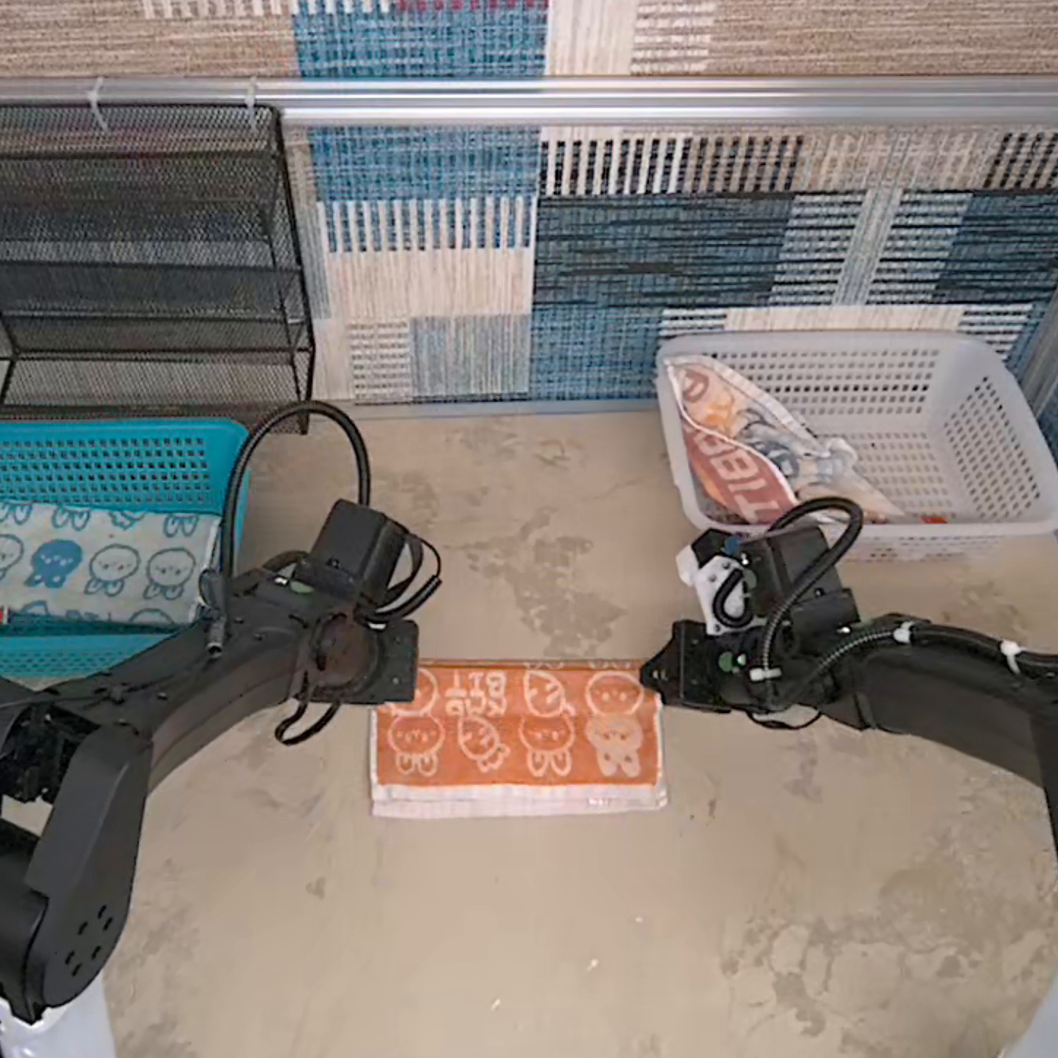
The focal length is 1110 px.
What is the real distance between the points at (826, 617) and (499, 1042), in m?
0.401
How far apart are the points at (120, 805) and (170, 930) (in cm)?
43.7
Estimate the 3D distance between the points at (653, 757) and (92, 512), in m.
0.599
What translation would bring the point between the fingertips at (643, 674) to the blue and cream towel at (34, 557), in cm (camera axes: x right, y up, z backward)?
-57.8, 9.7, -12.2
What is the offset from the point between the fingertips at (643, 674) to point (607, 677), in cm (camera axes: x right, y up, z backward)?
-3.2, -0.3, -0.1
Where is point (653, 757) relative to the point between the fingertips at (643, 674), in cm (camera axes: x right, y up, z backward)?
0.7, -7.1, 0.9
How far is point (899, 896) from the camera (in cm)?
88.4
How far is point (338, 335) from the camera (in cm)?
119.2
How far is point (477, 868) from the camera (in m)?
0.906
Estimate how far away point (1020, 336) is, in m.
1.210
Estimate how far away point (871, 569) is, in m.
1.064
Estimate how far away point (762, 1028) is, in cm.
82.8
